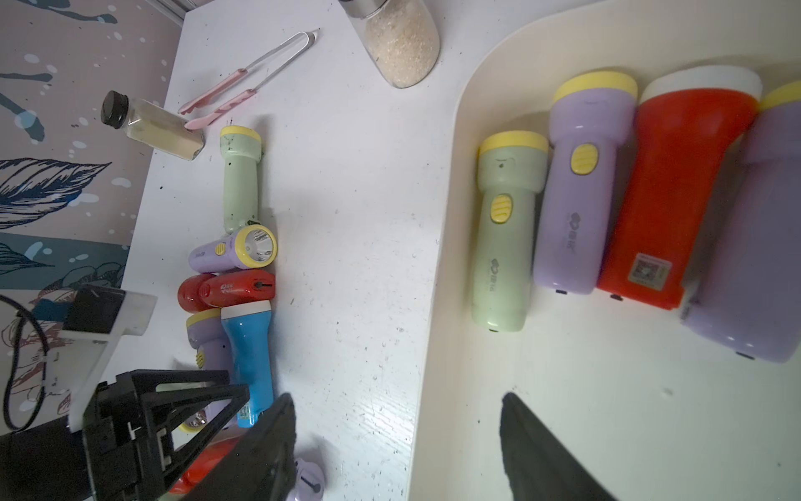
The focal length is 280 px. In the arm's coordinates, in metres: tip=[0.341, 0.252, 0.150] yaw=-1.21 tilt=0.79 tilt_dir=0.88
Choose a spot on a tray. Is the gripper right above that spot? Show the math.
Tray: pixel (563, 390)
Spot straight below the gripper: (480, 354)
Offset right in the picture ≈ 0.052 m
Offset up in the picture ≈ -0.018 m
Picture right, in the arm's axes = (cos(yaw), sin(yaw)) = (cos(-1.21), sin(-1.21)) = (0.353, -0.936)
Picture up, in the arm's axes = (-sin(yaw), cos(yaw)) = (0.936, 0.353)
Move = offset right × picture right + offset up × picture up = 0.052 × (0.353, -0.936) + (-0.018) × (0.936, 0.353) = (0.002, -0.055) m
New position = tip + move = (0.341, 0.252) + (0.002, -0.055) = (0.343, 0.197) m
Distance to move = √(0.002² + (-0.055)²) = 0.055 m
Lined up (within 0.02 m)? 0.055 ≥ 0.02, so no
